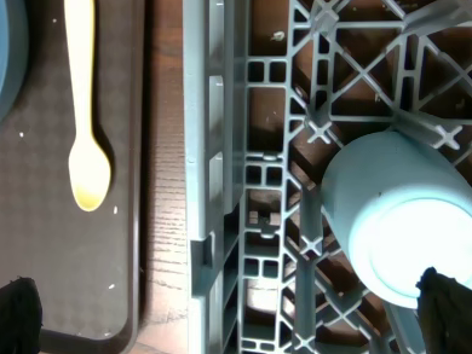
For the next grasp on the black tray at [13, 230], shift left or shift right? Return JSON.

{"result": "left"}

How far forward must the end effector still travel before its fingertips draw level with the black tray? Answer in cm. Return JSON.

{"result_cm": 20.2}

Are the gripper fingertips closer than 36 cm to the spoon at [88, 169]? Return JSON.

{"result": true}

